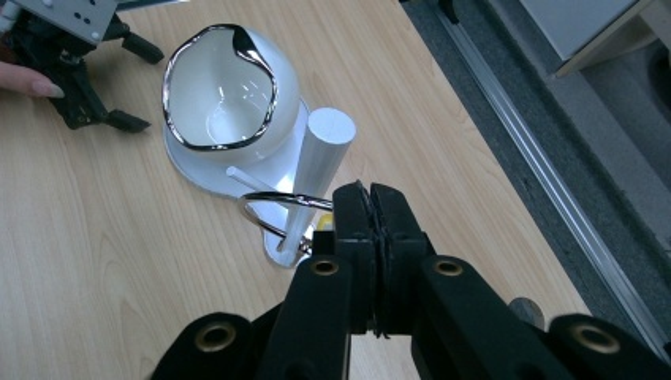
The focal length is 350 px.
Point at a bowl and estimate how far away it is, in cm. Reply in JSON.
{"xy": [231, 94], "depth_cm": 38.3}
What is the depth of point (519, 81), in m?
1.32
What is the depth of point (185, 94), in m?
0.35
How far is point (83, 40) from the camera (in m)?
0.31
